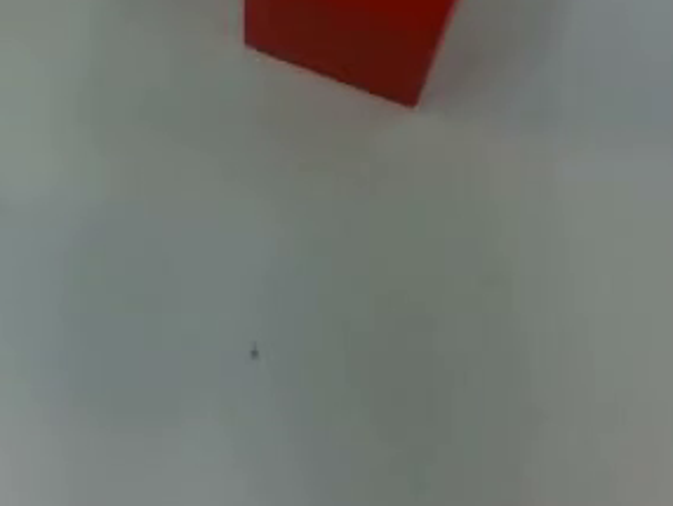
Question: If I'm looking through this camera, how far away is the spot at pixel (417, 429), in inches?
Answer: Looks like 14.0 in.

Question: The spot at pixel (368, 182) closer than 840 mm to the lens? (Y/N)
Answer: Y.

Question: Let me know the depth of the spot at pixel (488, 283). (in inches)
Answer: Maybe 14.5 in.

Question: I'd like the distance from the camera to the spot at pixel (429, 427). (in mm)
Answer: The spot at pixel (429, 427) sits about 357 mm away.

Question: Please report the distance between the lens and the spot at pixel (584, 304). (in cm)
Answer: The camera is 36.9 cm from the spot at pixel (584, 304).

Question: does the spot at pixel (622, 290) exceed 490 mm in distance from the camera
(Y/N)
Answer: N.

